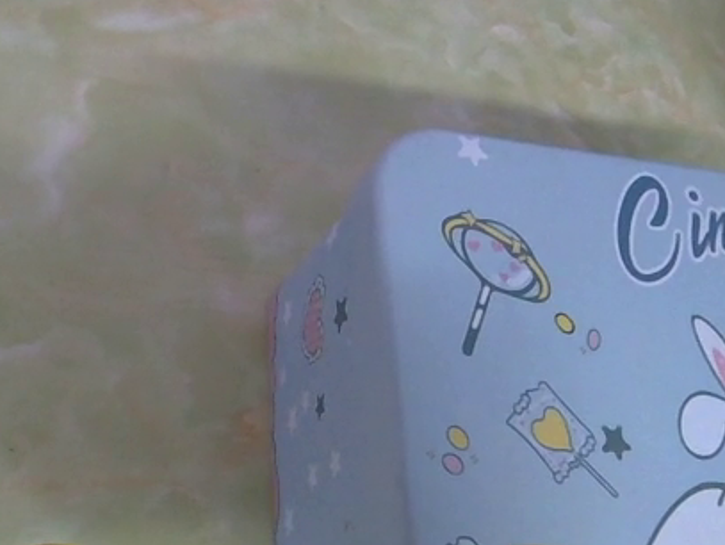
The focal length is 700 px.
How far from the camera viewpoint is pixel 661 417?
12.8cm

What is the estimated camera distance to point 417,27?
242mm

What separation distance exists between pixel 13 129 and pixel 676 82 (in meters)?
0.239

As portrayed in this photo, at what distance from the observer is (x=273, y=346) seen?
0.584ft

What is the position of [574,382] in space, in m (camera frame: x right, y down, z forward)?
(0.036, 0.019, 0.123)

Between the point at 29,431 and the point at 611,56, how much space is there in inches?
9.44

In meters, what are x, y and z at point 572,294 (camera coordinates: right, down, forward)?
(0.037, 0.004, 0.130)

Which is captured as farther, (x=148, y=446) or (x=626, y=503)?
(x=148, y=446)

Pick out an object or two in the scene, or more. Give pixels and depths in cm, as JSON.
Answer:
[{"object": "blue tin", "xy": [570, 337], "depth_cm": 12.6}]

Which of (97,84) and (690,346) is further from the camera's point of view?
(97,84)

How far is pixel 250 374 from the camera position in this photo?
17.7cm

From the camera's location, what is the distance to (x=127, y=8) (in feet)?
0.655

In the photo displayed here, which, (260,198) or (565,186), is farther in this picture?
(260,198)

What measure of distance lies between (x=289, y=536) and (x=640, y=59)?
224mm

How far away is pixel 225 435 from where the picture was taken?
0.169 metres

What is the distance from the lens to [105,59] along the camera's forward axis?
191 millimetres

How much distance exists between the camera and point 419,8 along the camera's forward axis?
0.806 ft

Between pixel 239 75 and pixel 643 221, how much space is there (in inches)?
4.78
